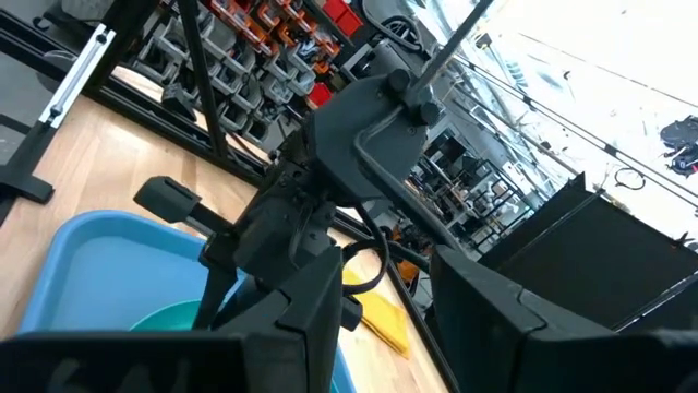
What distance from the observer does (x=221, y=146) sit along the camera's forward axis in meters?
0.624

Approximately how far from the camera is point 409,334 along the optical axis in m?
0.747

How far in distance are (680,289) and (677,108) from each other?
2.596 metres

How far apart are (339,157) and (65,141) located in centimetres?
41.3

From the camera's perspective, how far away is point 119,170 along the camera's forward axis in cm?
44.9

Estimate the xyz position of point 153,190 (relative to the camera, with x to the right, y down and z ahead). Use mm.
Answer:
(-125, -5, 219)

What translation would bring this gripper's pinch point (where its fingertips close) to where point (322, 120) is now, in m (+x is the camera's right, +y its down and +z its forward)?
(-0.026, -0.059, 0.072)

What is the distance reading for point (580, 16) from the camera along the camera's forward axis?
3.789 m

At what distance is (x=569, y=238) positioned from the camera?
2518 millimetres

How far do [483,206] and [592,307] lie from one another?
2928 mm

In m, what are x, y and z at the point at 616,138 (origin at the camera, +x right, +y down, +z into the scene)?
(3.128, -0.707, 4.076)

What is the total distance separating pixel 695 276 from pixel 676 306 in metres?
0.176

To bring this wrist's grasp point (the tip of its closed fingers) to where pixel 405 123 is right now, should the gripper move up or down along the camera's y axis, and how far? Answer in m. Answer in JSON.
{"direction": "up", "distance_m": 0.061}

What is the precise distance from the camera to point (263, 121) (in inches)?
90.14

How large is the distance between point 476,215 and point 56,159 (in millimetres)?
5039

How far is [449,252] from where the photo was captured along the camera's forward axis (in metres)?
0.097

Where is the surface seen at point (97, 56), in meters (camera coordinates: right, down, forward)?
(-0.330, -0.185, 0.450)

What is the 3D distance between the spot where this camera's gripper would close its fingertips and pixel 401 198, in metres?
0.050

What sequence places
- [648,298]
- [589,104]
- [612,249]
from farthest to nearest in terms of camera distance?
1. [589,104]
2. [612,249]
3. [648,298]

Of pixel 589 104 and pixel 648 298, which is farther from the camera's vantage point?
pixel 589 104

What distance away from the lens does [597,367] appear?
42mm

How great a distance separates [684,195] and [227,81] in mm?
4145

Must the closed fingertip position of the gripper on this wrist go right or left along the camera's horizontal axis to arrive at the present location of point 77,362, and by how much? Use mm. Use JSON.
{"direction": "left", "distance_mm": 38}

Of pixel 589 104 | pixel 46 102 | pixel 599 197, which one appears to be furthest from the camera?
pixel 589 104

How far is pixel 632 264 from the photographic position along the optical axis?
2.055 meters

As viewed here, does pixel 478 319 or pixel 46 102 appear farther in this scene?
pixel 46 102
